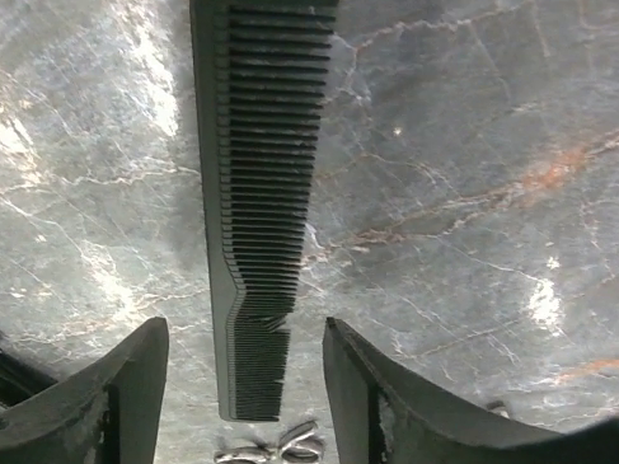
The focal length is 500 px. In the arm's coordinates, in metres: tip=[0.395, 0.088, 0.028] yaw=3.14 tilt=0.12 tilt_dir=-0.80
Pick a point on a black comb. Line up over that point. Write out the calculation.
Black comb: at (261, 45)
Spot straight below the gripper: (249, 287)
Error right in the image ≈ 0.004 m
Error up in the image ≈ 0.079 m
Image right, in the arm's axes = (cos(yaw), sin(yaw)) = (cos(3.14), sin(3.14)) = (-1.000, 0.002)
Image up, in the arm's axes = (-sin(yaw), cos(yaw)) = (-0.002, -1.000)
Move = error right × image right + error up × image up = 0.004 × (-1.000, 0.002) + 0.079 × (-0.002, -1.000) = (-0.004, -0.079) m
New position = tip + move = (0.395, 0.088) + (-0.004, -0.079) = (0.391, 0.009) m
Length of the move = √((-0.004)² + (-0.079)²) = 0.079 m
Lined up before moving (within 0.02 m)? 0.079 ≥ 0.02, so no
